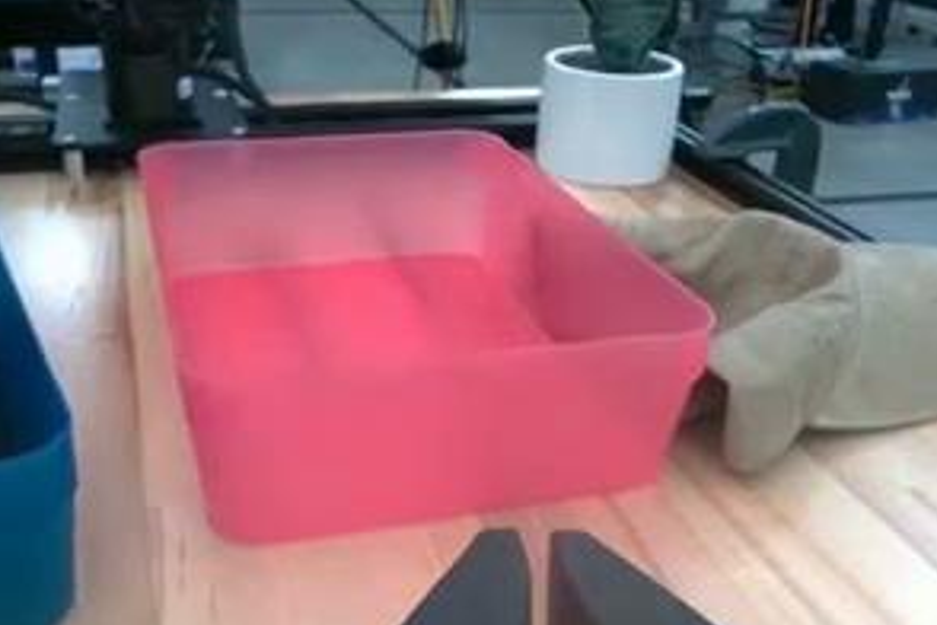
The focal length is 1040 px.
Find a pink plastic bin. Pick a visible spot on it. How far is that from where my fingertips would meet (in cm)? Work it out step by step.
Where the fingertips would meet: pixel (544, 572), depth ≈ 10.9 cm
Pink plastic bin: pixel (342, 377), depth ≈ 32.8 cm
Forward = object depth - fingertip depth = 32.8 - 10.9 = 21.9 cm
Right of the fingertips ≈ -4.3 cm
Down from the fingertips ≈ -2.4 cm
Total distance = √(forward² + right² + down²) = √(21.9² + (-4.3)² + (-2.4)²) = 22.4 cm
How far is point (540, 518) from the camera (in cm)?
37.6
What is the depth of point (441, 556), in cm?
35.4
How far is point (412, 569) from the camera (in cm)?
34.9
